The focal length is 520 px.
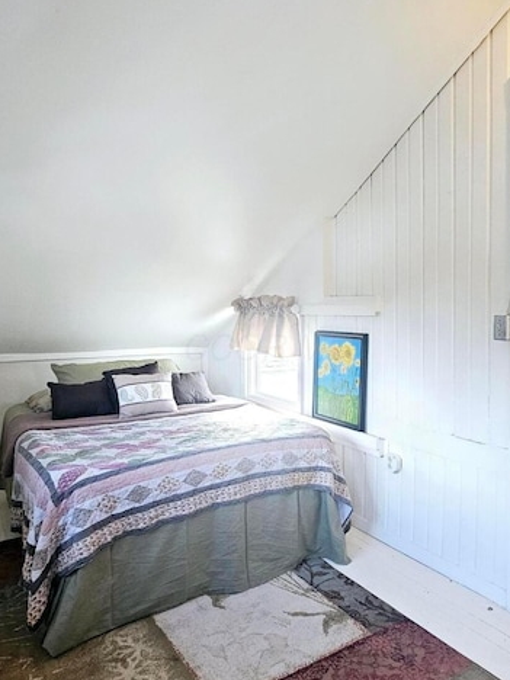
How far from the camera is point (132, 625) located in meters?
2.20

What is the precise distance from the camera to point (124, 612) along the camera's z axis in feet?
7.24

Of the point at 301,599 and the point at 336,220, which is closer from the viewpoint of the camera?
the point at 301,599

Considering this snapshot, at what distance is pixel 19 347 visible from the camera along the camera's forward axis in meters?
4.05

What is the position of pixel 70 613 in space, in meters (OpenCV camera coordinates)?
(-0.71, 1.07, 2.04)

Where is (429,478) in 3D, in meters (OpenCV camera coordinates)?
(0.89, 0.71, 2.60)

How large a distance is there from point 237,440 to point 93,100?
1688 mm

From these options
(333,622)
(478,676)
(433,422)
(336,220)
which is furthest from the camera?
(336,220)

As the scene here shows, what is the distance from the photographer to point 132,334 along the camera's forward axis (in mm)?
4349

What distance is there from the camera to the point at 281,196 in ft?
10.2

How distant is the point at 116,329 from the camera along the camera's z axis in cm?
420

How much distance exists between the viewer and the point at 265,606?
90.9 inches

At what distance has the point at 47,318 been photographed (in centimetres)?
380

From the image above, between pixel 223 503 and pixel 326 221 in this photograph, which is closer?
pixel 223 503

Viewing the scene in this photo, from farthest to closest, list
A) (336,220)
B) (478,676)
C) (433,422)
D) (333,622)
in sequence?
(336,220) → (433,422) → (333,622) → (478,676)

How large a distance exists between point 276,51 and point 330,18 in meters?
0.25

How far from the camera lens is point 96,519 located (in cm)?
212

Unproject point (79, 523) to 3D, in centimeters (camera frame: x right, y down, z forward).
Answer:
(-70, 74, 210)

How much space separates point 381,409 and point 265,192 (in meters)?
1.42

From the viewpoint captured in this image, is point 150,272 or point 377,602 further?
point 150,272

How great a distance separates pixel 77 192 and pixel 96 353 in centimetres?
190

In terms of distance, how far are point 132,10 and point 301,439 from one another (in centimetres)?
203

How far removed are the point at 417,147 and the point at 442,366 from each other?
1.14 metres
